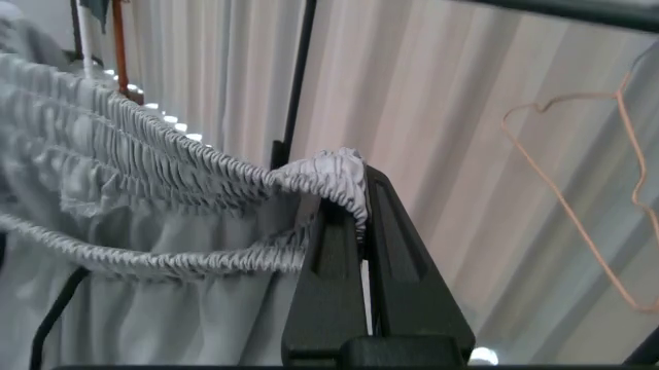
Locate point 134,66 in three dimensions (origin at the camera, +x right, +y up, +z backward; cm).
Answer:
(-172.2, 107.0, -296.8)

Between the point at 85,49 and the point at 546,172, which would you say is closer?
the point at 546,172

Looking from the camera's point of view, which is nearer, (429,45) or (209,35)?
(429,45)

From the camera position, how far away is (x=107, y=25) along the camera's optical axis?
293.0 cm

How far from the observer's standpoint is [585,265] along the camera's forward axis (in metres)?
0.987

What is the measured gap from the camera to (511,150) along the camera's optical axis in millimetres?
1115

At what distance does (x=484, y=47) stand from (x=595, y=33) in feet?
0.978

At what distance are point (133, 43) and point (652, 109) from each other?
132.78 inches

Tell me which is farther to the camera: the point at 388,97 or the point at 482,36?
the point at 388,97

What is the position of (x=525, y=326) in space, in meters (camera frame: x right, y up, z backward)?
(0.703, -0.498, -1.160)

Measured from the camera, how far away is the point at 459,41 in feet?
3.797

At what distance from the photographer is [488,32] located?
108.0cm

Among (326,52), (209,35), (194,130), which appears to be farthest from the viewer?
(194,130)

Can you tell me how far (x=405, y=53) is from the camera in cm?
131.4

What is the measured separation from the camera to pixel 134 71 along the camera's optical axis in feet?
9.858

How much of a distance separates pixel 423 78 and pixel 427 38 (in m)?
0.143

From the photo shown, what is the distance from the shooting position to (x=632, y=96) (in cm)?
87.0

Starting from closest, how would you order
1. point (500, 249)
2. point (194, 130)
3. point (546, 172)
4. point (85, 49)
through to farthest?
point (546, 172)
point (500, 249)
point (194, 130)
point (85, 49)

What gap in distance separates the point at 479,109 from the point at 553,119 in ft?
0.752

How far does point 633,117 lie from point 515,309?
2.350ft

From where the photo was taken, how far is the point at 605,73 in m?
0.902

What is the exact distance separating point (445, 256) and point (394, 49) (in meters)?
0.872

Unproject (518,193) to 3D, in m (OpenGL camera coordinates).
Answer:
(0.658, -0.029, -1.133)
